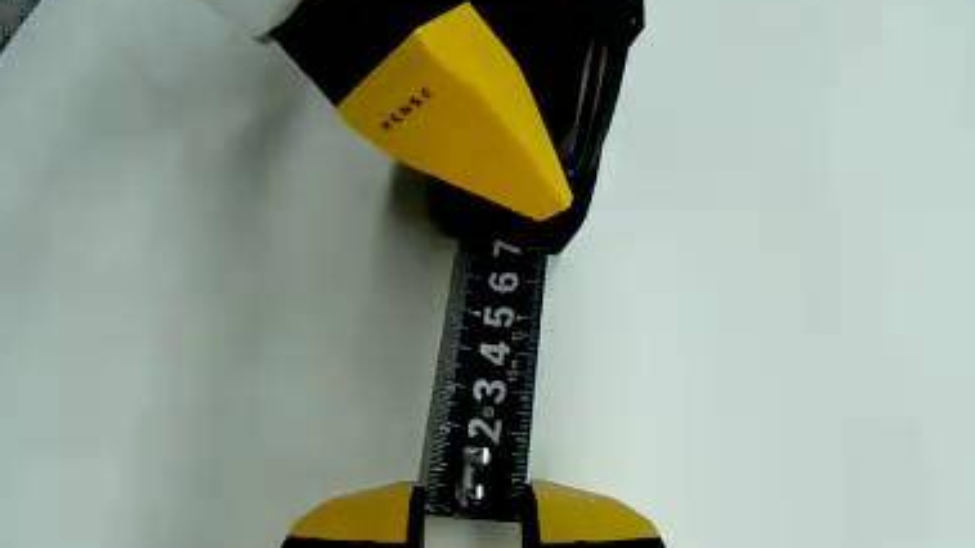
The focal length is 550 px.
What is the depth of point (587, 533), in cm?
8.2
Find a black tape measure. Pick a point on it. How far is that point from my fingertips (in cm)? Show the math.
Where the fingertips would meet: at (496, 477), depth ≈ 12.5 cm
Black tape measure: at (479, 436), depth ≈ 11.5 cm
Forward = object depth − fingertip depth = 11.5 − 12.5 = -1.0 cm
Right of the fingertips ≈ -0.4 cm
Down from the fingertips ≈ -1.6 cm
Straight-line distance = √(forward² + right² + down²) = √((-1.0)² + (-0.4)² + (-1.6)²) = 1.9 cm
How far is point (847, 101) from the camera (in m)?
0.194
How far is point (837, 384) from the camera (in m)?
0.138
